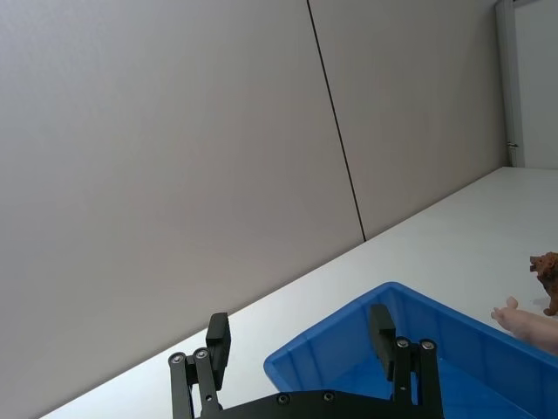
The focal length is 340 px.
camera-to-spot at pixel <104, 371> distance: 0.471 m
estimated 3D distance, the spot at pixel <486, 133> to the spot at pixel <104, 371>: 0.852 m
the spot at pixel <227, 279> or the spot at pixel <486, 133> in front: The spot at pixel <227, 279>
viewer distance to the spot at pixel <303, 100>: 0.557 m
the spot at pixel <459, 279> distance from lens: 0.477 m
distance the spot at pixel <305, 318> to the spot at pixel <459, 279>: 0.222 m
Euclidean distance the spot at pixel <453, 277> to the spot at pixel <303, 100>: 0.349 m
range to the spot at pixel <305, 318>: 0.487 m
